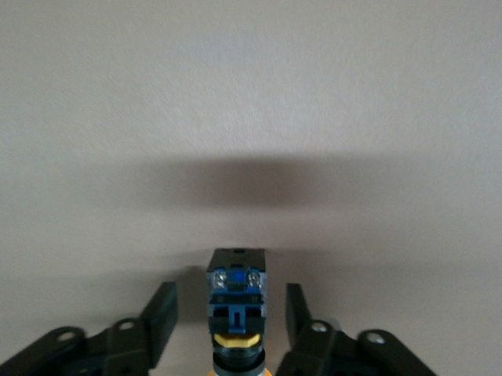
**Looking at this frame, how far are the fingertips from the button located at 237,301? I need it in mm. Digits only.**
18

